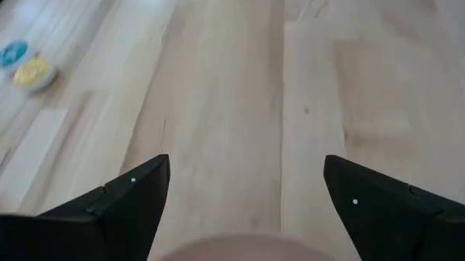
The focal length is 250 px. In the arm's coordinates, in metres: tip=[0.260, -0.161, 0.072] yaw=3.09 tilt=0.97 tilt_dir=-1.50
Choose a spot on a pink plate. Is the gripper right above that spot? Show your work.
Pink plate: pixel (232, 248)
Where the gripper would land: (260, 215)
Offset right in the image ≈ -0.021 m
Offset up in the image ≈ -0.020 m
Image right, in the arm's axes = (cos(yaw), sin(yaw)) = (cos(3.09), sin(3.09)) = (-0.999, 0.052)
Image up, in the arm's axes = (-sin(yaw), cos(yaw)) = (-0.052, -0.999)
Move = offset right * image right + offset up * image up = -0.021 * (-0.999, 0.052) + (-0.020) * (-0.052, -0.999) = (0.022, 0.019) m
Goal = tip + move = (0.260, -0.161) + (0.022, 0.019) = (0.282, -0.142) m
Length of the move = sqrt(0.022^2 + 0.019^2) = 0.029 m
Lined up (within 0.02 m)? 0.029 >= 0.02, so no
